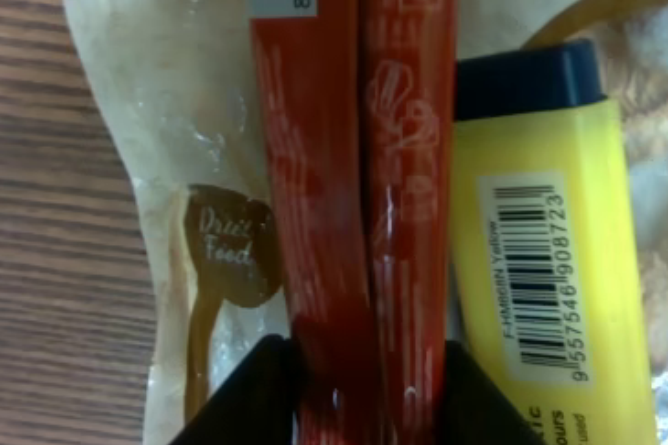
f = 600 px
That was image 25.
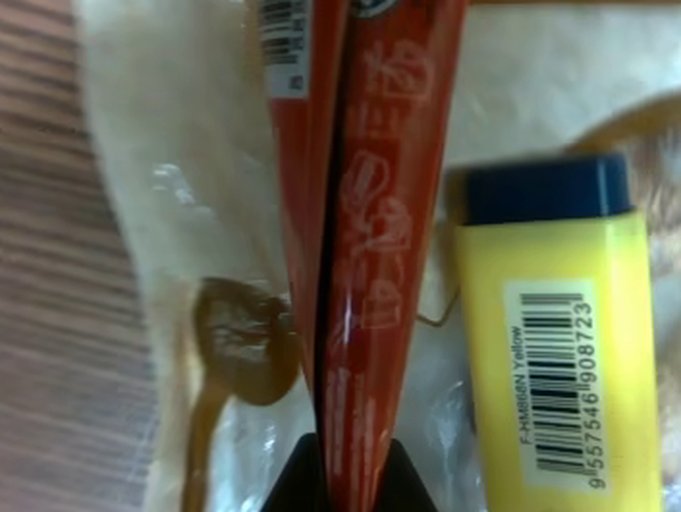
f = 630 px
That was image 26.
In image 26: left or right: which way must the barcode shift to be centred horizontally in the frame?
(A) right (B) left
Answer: B
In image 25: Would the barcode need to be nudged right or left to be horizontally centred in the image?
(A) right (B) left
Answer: B
